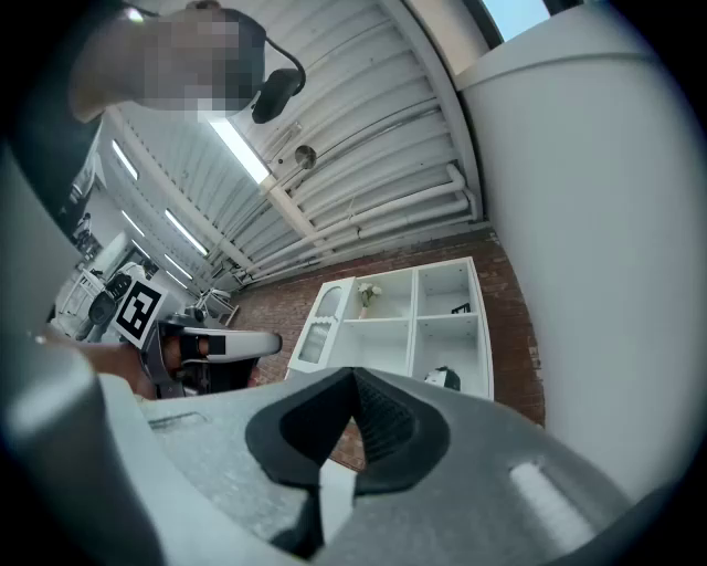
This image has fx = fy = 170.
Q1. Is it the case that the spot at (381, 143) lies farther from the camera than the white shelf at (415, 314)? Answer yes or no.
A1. yes

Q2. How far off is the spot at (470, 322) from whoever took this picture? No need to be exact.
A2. 37 cm

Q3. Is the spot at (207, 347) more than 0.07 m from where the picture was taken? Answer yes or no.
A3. yes

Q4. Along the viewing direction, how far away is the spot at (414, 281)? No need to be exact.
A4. 49 cm

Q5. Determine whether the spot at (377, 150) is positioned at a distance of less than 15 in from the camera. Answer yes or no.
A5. no

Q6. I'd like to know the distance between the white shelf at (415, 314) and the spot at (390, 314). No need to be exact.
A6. 17 cm

